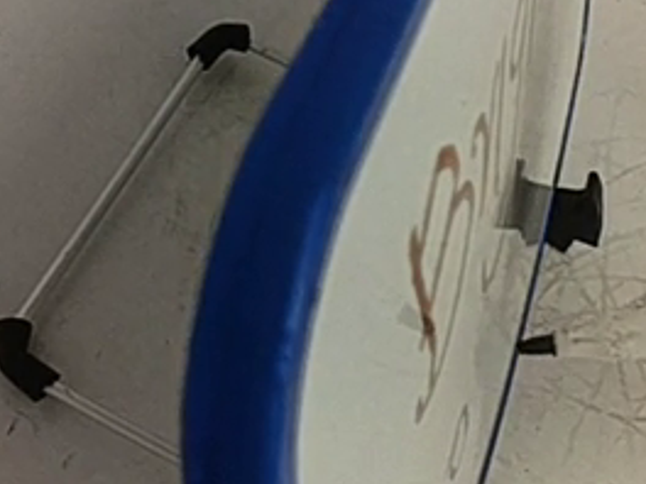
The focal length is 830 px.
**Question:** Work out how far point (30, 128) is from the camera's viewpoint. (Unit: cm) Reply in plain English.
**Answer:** The depth is 27.1 cm.

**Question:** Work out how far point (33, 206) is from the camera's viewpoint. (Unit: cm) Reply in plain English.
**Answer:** The depth is 25.8 cm.

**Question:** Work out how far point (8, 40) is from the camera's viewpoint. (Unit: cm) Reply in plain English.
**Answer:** The depth is 28.3 cm.

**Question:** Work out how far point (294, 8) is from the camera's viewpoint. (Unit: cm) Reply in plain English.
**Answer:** The depth is 34.1 cm.

